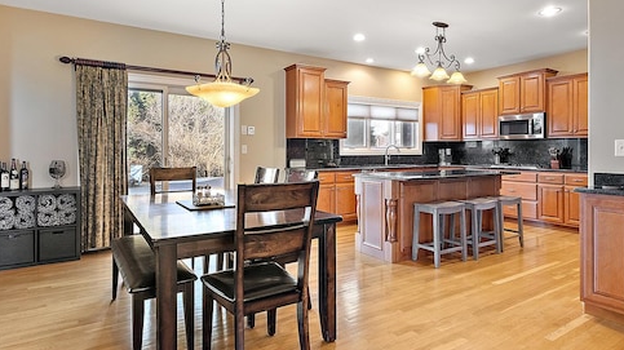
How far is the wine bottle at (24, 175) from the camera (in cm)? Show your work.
Edges: (24, 160), (24, 189)
True span: about 29.6 cm
Apparent span = 189 - 160 = 29 px
Focal length: about 400 px
Distance from the camera = focal length * true span / apparent span = 400 * 29.6 / 29 = 408.3 cm
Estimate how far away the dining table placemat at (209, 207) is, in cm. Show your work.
Edges: (175, 203), (235, 207)
True span: about 40.4 cm
Apparent span = sqrt((235 - 175)^2 + (207 - 203)^2) = 60 px
Distance from the camera = focal length * true span / apparent span = 400 * 40.4 / 60 = 269.3 cm
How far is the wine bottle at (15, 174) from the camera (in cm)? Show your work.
Edges: (14, 158), (14, 190)
True span: about 32.3 cm
Apparent span = 190 - 158 = 32 px
Distance from the camera = focal length * true span / apparent span = 400 * 32.3 / 32 = 403.7 cm
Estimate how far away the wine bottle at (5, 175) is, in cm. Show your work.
Edges: (5, 161), (5, 190)
True span: about 28.7 cm
Apparent span = 190 - 161 = 29 px
Distance from the camera = focal length * true span / apparent span = 400 * 28.7 / 29 = 395.9 cm
